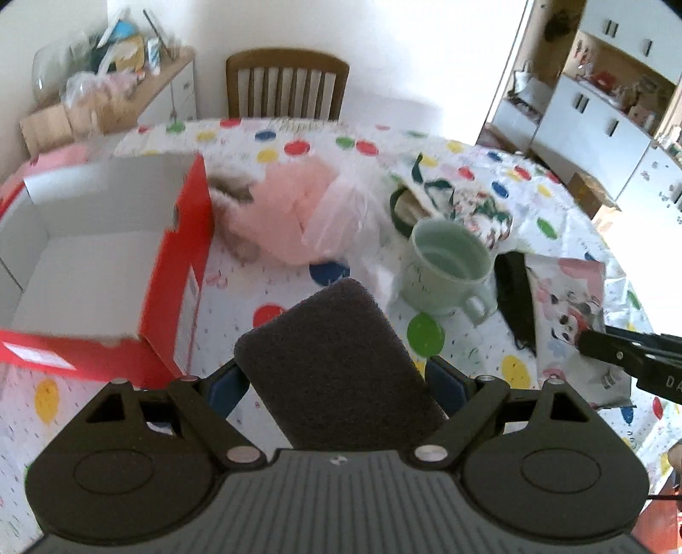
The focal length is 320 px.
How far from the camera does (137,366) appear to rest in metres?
0.192

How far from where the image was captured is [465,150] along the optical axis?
0.591 m

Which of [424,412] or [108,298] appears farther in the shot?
[108,298]

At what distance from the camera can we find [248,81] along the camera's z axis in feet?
3.166

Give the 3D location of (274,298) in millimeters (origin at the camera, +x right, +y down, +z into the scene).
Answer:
(-63, 16, 314)

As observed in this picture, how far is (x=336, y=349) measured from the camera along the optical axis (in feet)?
0.418

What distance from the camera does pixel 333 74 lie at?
960 mm

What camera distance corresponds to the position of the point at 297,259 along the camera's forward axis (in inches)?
11.61

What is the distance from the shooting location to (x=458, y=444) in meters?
0.061

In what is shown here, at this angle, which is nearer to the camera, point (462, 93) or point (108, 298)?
point (108, 298)

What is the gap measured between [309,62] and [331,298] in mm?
1105

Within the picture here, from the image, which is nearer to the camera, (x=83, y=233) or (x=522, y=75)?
(x=83, y=233)

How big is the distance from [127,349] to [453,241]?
310 millimetres

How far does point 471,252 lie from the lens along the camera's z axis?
311mm

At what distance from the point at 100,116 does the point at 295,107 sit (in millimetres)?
777

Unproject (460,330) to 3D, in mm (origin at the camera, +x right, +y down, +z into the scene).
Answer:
(128, 50, 315)

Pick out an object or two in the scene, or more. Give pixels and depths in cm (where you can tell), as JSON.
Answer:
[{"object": "packet", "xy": [567, 298], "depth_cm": 18.8}, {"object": "pale green mug", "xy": [448, 273]}, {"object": "wooden chair", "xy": [287, 58], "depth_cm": 91.0}, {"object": "red box", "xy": [179, 273], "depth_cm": 23.9}]

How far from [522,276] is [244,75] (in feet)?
3.628
